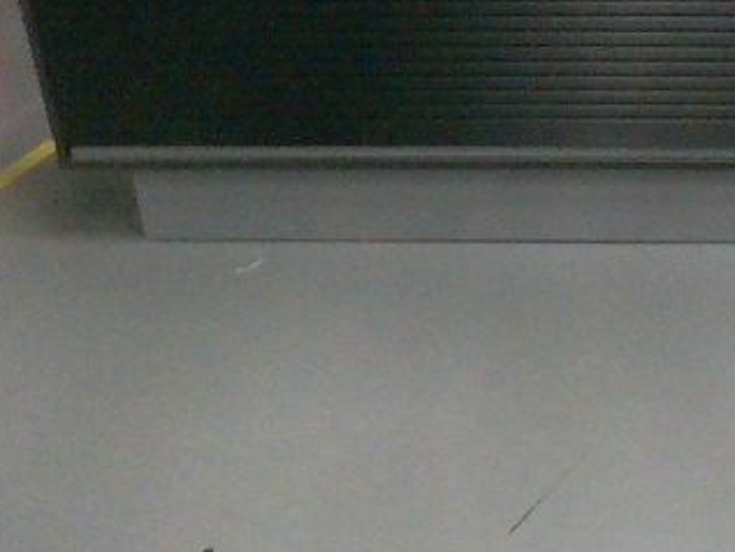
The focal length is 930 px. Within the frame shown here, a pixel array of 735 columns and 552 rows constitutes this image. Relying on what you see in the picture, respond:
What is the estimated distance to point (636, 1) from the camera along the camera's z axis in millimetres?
1350

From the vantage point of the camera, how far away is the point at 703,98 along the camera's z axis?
1.385 m

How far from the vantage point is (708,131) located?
140.1 centimetres

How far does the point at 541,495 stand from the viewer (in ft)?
3.283

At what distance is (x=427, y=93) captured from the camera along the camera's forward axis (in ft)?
4.775

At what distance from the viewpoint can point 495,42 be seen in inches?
55.50
